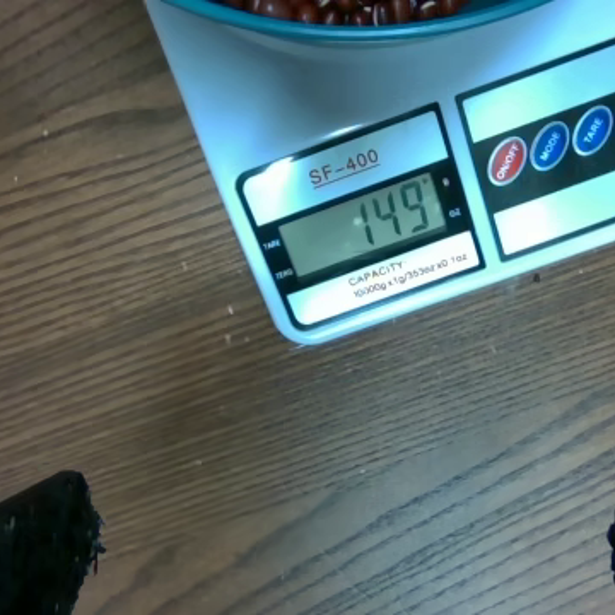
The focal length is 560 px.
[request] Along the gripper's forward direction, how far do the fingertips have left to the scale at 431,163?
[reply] About 0.109 m.
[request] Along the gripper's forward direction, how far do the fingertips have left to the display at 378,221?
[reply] About 0.105 m.
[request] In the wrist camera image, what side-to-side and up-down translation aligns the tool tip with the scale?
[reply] I'd say 0.021 m to the right and 0.036 m up.
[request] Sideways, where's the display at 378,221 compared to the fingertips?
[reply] 0.004 m to the right, more or less.
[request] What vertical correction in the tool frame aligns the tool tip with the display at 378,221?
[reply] Shift 0.018 m up to line up.
